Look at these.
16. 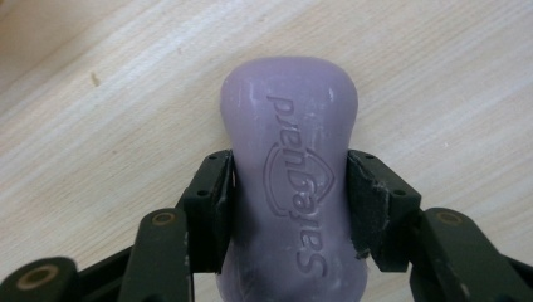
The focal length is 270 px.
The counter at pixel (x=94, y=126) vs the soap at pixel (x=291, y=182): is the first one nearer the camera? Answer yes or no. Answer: no
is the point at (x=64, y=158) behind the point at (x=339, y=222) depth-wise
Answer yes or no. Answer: yes
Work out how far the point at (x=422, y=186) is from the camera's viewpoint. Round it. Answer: approximately 0.14 metres
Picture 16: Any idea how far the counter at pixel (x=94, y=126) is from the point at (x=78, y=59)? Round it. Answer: approximately 0.03 metres
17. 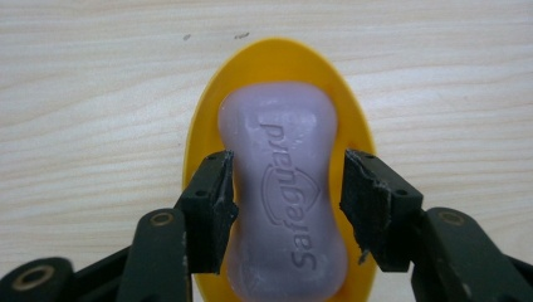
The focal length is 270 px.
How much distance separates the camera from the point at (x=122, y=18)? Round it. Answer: approximately 0.17 metres
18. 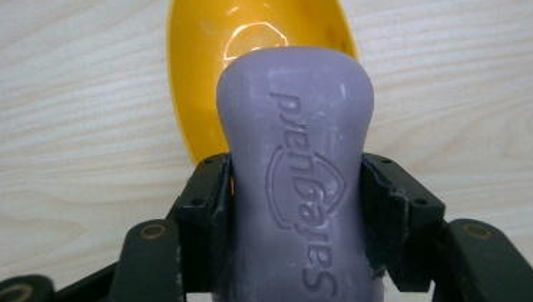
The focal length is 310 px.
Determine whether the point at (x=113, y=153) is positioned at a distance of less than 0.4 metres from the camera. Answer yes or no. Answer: yes
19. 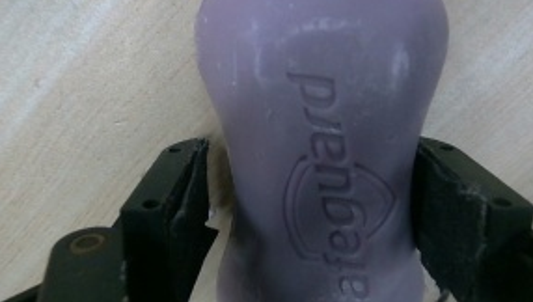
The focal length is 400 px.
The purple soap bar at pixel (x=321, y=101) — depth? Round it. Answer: approximately 0.07 metres
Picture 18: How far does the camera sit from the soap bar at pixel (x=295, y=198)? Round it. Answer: approximately 0.08 metres
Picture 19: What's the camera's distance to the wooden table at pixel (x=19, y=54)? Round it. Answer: approximately 0.10 metres
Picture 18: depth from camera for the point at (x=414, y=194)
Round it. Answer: approximately 0.07 metres
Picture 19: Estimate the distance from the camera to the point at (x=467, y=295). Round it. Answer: approximately 0.07 metres
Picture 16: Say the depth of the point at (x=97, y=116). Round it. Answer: approximately 0.12 metres
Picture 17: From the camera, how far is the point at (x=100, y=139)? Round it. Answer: approximately 0.16 metres
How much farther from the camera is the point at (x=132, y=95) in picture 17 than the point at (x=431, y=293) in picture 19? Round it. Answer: 0.04 metres
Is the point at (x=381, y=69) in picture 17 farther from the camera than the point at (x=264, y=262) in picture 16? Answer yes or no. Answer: yes
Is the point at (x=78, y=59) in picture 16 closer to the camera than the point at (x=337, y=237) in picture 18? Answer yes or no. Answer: no
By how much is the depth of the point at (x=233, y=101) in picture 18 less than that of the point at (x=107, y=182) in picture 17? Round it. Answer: 0.07 metres
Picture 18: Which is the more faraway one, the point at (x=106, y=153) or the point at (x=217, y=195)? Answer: the point at (x=106, y=153)
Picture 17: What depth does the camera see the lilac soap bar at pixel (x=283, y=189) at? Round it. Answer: approximately 0.09 metres
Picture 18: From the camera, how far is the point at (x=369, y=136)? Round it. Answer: approximately 0.19 metres
